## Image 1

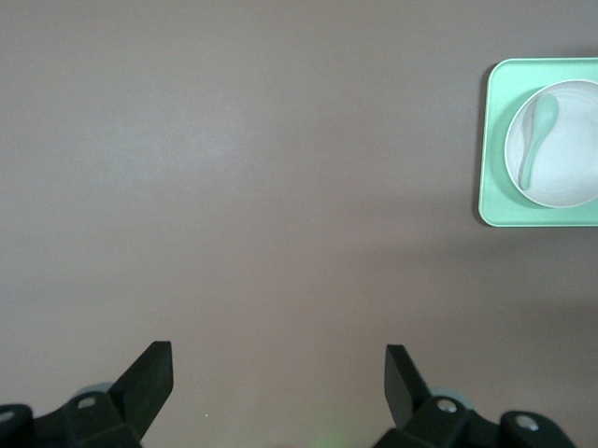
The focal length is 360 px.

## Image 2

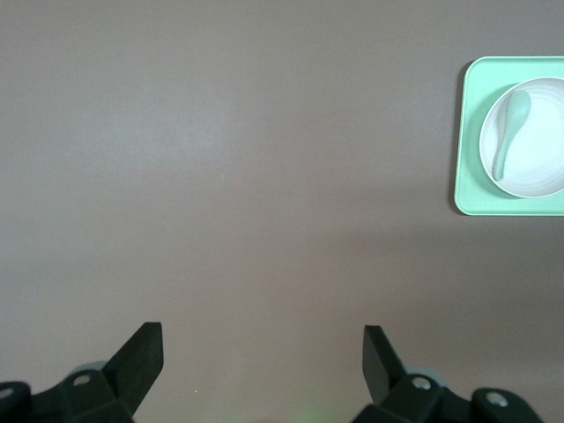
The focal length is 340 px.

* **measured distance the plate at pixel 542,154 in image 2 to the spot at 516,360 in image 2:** 39.3 cm
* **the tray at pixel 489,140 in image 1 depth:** 58.7 cm
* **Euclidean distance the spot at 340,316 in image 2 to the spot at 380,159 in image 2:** 30.0 cm
